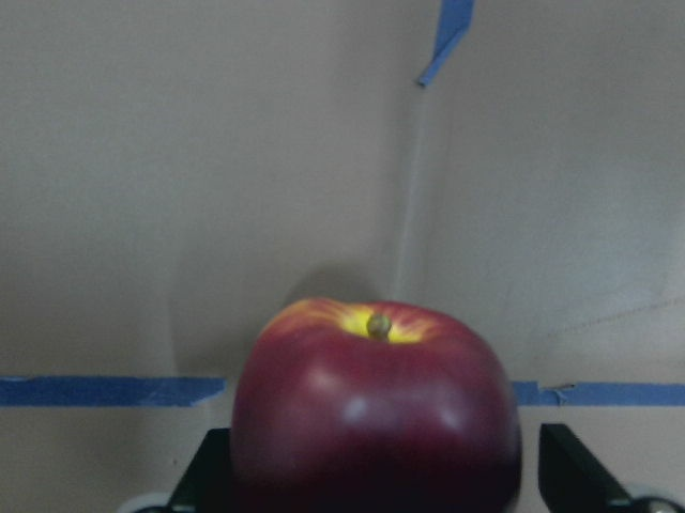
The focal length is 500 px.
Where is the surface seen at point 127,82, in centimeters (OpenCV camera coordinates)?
(-5.7, -4.6, 13.1)

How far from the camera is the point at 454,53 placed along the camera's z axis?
14.6 cm

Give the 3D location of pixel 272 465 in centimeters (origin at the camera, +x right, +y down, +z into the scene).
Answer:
(-1.8, 5.1, 12.3)

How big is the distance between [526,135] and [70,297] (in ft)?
0.476

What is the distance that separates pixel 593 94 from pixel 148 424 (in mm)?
175

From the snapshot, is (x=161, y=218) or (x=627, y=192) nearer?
(x=161, y=218)

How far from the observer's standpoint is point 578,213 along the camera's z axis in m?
0.167

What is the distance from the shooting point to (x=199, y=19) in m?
0.131

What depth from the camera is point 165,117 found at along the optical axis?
135mm

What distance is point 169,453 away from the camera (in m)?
0.158

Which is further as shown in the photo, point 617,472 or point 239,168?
point 617,472

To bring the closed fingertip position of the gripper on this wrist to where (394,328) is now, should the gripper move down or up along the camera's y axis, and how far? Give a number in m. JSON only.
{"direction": "up", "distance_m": 0.036}

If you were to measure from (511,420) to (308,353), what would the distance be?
6.5 cm

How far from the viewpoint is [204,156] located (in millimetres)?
139

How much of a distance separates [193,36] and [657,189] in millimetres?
158

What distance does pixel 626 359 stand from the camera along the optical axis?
0.186m

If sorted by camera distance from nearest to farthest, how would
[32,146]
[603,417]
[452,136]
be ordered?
[32,146] < [452,136] < [603,417]

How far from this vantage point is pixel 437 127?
150 millimetres

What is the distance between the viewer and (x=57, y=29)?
0.125 meters

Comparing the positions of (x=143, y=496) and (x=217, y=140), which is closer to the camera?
(x=217, y=140)

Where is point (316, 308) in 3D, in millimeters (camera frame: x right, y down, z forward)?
(-9, 15, 146)

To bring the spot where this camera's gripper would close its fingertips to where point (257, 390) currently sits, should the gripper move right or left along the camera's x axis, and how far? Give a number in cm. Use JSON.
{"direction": "left", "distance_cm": 3.6}

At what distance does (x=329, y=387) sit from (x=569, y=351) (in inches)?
4.04

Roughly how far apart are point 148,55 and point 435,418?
120 mm

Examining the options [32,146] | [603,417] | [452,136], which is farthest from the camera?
[603,417]

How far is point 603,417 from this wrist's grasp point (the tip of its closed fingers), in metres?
0.092

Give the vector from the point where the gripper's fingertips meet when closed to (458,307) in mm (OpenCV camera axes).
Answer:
(26, -41, 6)
